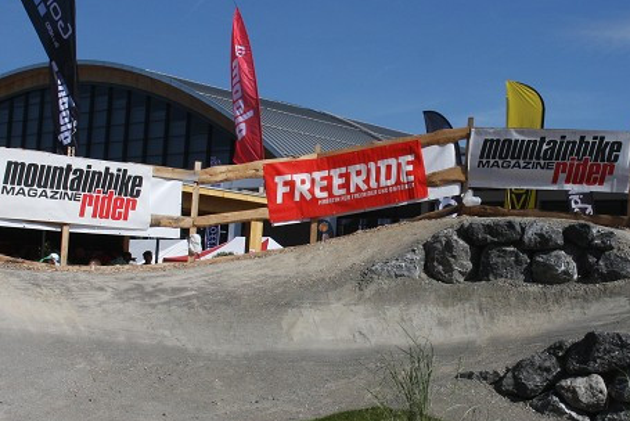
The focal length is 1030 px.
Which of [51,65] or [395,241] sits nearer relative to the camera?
[395,241]

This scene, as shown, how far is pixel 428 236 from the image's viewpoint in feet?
61.7

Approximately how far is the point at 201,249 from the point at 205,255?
3.70 feet

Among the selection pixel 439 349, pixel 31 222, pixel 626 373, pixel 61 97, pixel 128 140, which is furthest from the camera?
pixel 128 140

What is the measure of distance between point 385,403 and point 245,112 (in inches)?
746

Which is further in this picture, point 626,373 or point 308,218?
point 308,218

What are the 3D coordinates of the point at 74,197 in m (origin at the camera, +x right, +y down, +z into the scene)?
(-4.45, -0.23, 19.57)

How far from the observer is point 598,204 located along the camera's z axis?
3896cm

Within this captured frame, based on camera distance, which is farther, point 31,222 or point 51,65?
point 51,65

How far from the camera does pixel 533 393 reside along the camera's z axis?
14138 mm

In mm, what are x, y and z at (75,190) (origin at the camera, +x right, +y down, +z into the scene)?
(-4429, -356, 19594)

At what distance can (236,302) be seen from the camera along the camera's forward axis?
57.7 ft

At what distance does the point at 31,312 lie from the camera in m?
16.3

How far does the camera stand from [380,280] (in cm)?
1808

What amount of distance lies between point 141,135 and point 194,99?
4.27 meters

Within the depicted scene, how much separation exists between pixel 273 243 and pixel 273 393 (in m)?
9.95

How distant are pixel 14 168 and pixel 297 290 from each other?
556 centimetres

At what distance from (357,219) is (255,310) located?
54.1 ft

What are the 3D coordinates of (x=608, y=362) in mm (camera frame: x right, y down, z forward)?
(4071, 2099, 13894)

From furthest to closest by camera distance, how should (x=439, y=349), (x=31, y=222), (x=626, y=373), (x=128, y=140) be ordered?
(x=128, y=140) → (x=31, y=222) → (x=439, y=349) → (x=626, y=373)

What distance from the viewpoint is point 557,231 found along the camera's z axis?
701 inches

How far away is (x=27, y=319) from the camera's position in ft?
52.5

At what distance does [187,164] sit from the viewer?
4759 cm
